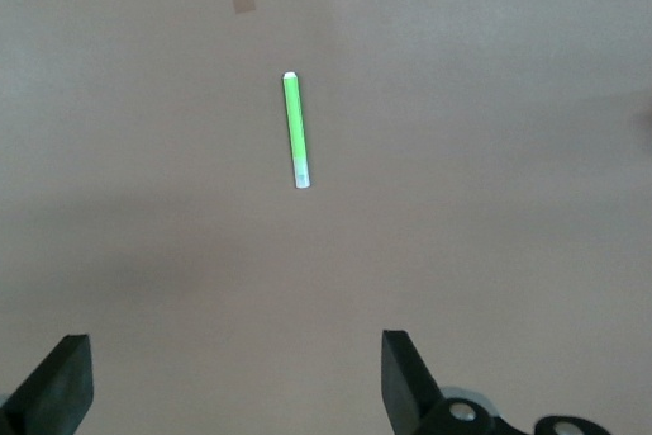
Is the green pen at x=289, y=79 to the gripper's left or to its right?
right
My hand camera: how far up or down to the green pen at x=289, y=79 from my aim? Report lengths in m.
up 0.113 m
